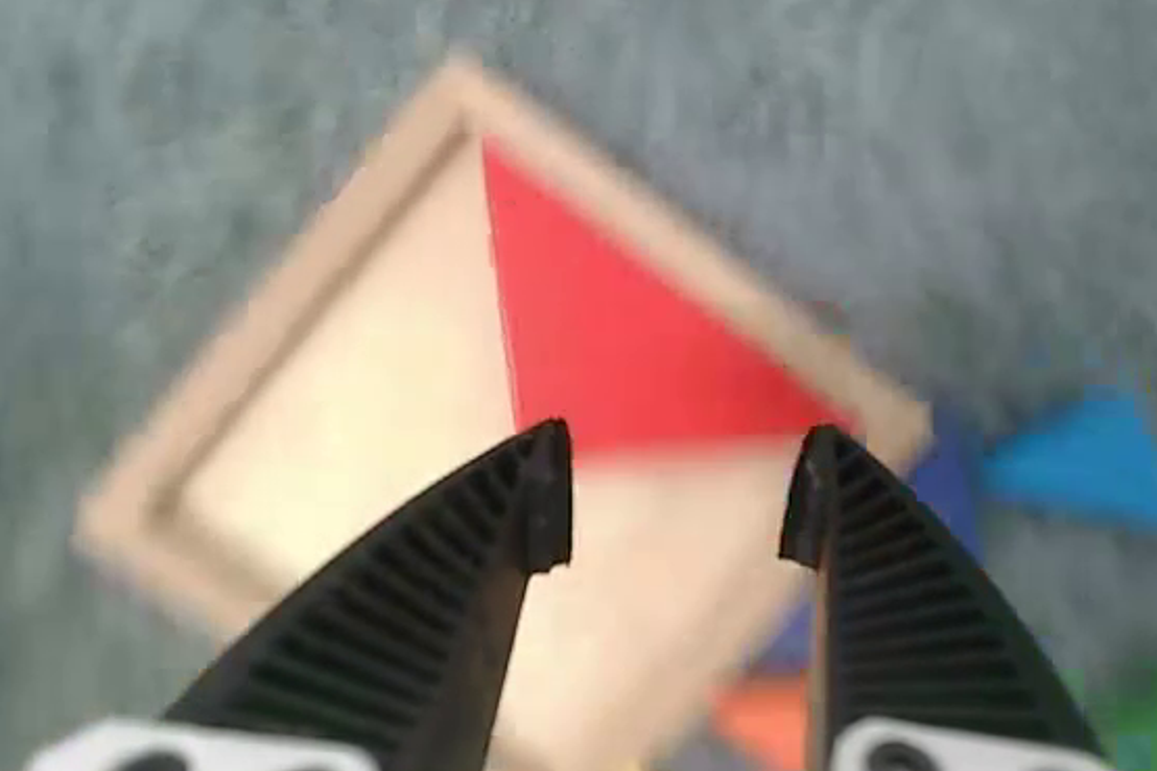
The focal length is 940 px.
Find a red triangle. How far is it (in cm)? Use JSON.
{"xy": [612, 352], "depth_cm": 18.9}
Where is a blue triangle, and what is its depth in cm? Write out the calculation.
Location: (1091, 462)
Opposite edges: (1089, 517), (1115, 394)
Apparent size = sqrt((1115 - 1089)^2 + (517 - 394)^2) = 126 px
Real size ≈ 2.7 cm
Depth = focal length * real size / apparent size = 940 * 2.7 / 126 = 20.1 cm
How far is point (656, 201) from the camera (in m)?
0.20
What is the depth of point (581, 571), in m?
0.20
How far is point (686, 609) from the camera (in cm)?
19.7
